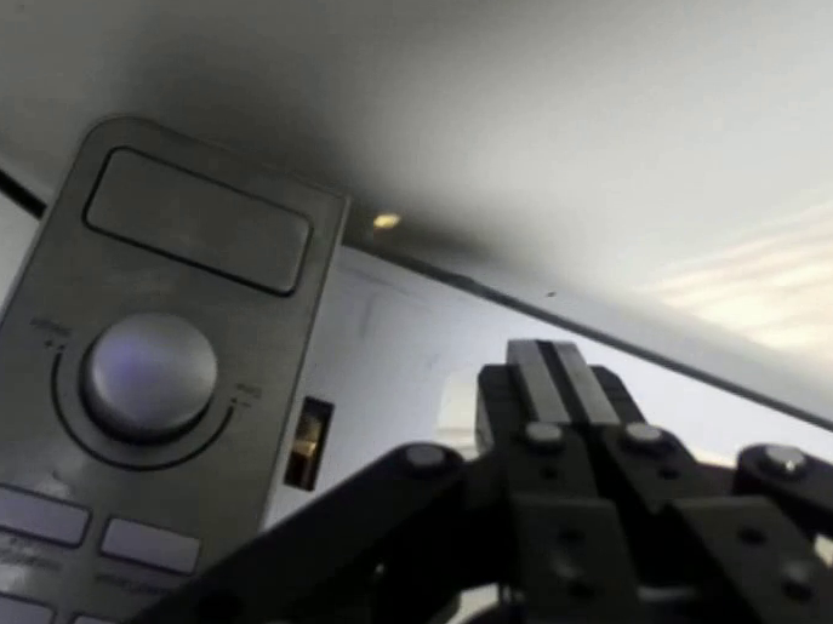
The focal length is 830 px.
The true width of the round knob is 1.3 in.
